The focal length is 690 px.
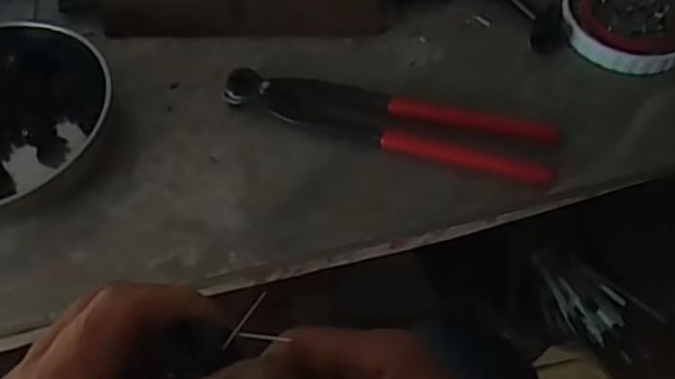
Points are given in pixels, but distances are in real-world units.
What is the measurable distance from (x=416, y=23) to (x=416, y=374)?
0.912 ft

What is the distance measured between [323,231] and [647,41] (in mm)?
248

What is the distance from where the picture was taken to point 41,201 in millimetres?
389

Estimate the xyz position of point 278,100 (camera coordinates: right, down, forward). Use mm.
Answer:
(-37, -56, 429)

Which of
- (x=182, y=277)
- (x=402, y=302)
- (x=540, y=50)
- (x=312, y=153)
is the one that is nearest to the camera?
(x=182, y=277)

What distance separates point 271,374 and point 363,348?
6.3cm

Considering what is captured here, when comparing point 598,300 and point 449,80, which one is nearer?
point 449,80

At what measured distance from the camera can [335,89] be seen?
0.429m

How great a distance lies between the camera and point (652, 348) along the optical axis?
3.649 ft

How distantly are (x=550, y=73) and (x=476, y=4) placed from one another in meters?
0.071

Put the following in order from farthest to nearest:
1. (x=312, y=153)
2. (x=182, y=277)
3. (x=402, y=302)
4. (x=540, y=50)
(x=402, y=302), (x=540, y=50), (x=312, y=153), (x=182, y=277)

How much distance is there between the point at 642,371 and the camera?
1145mm

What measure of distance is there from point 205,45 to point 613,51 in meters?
0.268

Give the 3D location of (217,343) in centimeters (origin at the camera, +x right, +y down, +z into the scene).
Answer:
(-3.6, 4.6, 20.5)

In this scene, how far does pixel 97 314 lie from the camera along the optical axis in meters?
0.197

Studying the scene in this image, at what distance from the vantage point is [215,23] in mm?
462

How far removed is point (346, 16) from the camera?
46.0 centimetres

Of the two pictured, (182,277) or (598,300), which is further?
(598,300)

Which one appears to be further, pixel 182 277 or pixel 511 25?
pixel 511 25

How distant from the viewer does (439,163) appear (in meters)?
0.395

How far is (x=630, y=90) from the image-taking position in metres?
0.441

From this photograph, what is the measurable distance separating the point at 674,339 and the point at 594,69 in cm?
77.8

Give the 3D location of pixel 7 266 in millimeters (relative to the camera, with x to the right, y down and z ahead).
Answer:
(-180, 42, 373)
